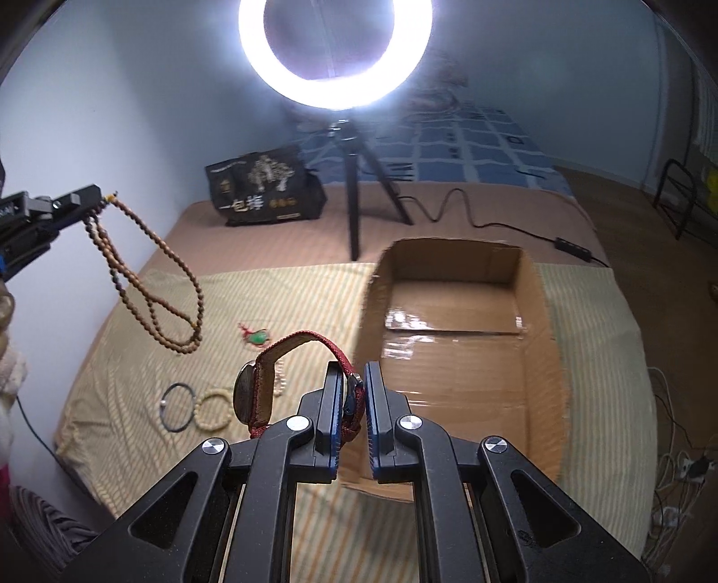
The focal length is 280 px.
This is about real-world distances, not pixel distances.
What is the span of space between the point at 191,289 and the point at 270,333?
0.21 meters

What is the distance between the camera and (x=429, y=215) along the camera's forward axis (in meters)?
0.44

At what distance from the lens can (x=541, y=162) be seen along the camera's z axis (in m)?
0.57

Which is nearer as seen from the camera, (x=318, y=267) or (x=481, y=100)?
(x=318, y=267)

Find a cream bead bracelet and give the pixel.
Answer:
(214, 411)

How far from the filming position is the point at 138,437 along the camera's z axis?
0.26 meters

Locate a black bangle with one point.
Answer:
(178, 407)

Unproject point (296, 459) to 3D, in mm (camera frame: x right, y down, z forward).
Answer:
(-16, 45, 66)

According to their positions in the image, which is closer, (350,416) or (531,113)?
(350,416)

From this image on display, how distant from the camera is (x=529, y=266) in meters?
0.25

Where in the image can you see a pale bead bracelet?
(281, 381)

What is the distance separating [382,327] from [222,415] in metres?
0.21

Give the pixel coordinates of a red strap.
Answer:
(287,354)

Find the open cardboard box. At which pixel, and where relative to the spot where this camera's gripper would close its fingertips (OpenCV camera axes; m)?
(458, 359), offset (0.105, 0.026, 0.132)

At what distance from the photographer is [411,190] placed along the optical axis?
0.51 metres

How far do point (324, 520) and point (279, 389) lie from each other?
14.9 centimetres

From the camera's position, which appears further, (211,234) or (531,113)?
(531,113)

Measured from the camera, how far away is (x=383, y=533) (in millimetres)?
169

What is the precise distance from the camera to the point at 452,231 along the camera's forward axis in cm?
40.9

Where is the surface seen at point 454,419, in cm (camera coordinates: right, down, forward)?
(9.2, 11.0, 22.2)

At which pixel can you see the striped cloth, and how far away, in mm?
(135,359), 347 mm

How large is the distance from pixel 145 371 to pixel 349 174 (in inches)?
16.79

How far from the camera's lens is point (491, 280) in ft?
1.01
